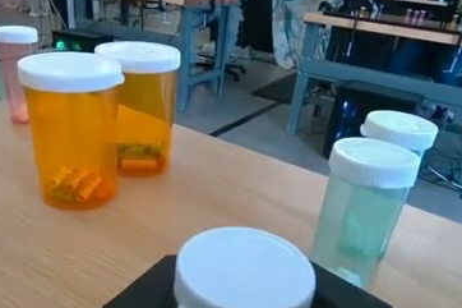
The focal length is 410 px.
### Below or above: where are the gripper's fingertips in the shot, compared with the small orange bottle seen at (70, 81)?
below

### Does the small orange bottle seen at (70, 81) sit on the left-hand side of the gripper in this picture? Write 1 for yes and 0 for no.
1

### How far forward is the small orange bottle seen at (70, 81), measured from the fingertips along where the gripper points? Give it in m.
0.086 metres

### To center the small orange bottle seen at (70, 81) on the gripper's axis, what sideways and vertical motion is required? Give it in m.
0.064 metres left / 0.045 metres up

